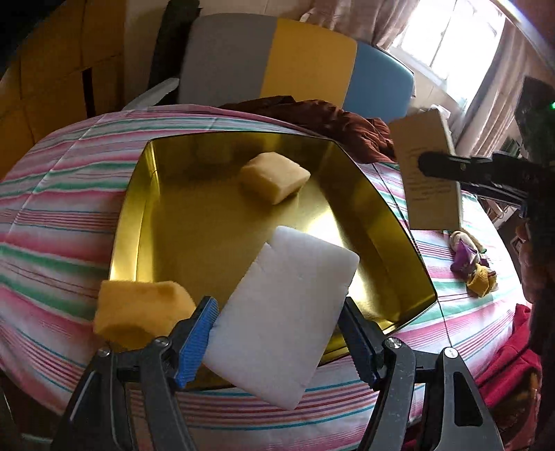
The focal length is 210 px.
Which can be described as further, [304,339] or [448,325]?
[448,325]

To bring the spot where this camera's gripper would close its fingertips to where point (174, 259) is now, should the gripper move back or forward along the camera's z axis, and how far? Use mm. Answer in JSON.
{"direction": "forward", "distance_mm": 60}

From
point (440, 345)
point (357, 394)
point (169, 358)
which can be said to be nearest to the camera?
point (169, 358)

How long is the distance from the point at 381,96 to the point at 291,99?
61.0 centimetres

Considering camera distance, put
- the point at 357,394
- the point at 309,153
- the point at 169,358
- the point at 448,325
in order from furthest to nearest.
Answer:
the point at 309,153, the point at 448,325, the point at 357,394, the point at 169,358

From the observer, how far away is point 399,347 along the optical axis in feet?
0.218

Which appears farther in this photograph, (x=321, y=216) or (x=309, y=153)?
(x=309, y=153)

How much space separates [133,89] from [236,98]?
2.499ft

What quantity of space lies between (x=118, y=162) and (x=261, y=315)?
0.338m

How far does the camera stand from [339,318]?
10.5cm

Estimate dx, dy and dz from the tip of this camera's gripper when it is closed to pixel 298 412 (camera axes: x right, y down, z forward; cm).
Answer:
(1.8, 10.2, 0.1)

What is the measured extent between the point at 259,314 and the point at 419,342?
209mm

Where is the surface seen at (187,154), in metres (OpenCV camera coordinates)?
(-0.122, -0.122, 0.258)

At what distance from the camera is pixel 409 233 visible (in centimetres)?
30.1

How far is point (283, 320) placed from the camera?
10.2 cm

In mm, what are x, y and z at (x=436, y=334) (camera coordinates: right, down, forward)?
(204, 117, 196)

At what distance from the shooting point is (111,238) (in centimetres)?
18.8

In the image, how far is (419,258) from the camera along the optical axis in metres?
0.183

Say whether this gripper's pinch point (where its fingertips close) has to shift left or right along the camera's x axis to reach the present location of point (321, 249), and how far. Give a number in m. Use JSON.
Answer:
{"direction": "right", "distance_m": 0.026}

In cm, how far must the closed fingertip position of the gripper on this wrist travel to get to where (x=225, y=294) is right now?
7.1

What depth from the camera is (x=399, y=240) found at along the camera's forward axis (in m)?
0.209

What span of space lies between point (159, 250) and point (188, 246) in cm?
3.2

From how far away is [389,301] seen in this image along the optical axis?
21.0 cm

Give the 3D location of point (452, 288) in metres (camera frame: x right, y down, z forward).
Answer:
(0.290, 0.074, 0.255)

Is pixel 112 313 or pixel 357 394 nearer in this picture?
pixel 112 313

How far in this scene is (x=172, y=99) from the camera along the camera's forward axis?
727 millimetres

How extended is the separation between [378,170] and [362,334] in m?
0.426
